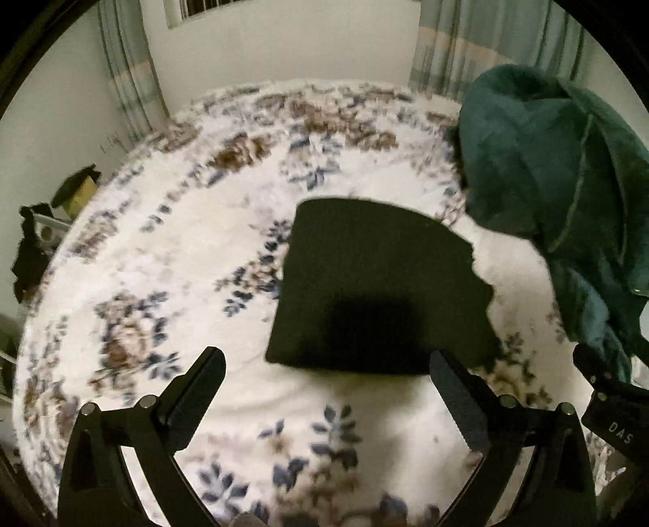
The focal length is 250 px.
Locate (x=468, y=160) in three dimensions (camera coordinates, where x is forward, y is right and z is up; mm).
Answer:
(373, 260, 220)

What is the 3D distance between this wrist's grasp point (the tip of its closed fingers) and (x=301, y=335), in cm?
16.4

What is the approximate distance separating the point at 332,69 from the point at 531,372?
134.1 centimetres

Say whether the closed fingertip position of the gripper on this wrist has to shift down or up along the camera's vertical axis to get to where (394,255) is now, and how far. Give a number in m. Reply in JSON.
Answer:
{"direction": "up", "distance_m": 0.067}

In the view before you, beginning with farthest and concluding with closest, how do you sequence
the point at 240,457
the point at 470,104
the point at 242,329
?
1. the point at 470,104
2. the point at 242,329
3. the point at 240,457

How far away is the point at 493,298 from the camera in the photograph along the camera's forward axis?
0.326 m

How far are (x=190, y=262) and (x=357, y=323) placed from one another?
0.280m

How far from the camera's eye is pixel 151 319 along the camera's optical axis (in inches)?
11.94

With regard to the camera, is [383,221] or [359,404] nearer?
[359,404]

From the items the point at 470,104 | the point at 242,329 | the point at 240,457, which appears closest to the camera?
the point at 240,457

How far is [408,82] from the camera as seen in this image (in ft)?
2.708

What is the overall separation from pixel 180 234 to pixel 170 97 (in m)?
1.452

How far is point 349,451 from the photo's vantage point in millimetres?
228

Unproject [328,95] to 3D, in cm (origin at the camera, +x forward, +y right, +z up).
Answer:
(65.9, -0.4, 60.1)

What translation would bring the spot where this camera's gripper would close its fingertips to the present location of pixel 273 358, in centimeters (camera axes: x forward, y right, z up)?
(14.3, -6.4, -5.9)

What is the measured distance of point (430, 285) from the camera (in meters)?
0.328

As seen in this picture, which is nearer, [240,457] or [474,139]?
[240,457]

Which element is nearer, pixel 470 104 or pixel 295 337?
pixel 295 337

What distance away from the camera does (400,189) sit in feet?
1.389

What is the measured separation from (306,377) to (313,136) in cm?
51.2

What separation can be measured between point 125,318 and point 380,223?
0.447 m

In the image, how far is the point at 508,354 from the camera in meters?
0.282

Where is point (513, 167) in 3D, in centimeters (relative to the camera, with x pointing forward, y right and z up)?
(32.5, 33.3, 20.1)

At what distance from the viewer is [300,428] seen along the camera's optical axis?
240mm

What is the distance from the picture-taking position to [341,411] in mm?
252

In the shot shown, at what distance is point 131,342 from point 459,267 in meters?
0.520

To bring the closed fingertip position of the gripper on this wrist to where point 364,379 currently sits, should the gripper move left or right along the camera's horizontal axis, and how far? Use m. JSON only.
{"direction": "right", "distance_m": 0.042}
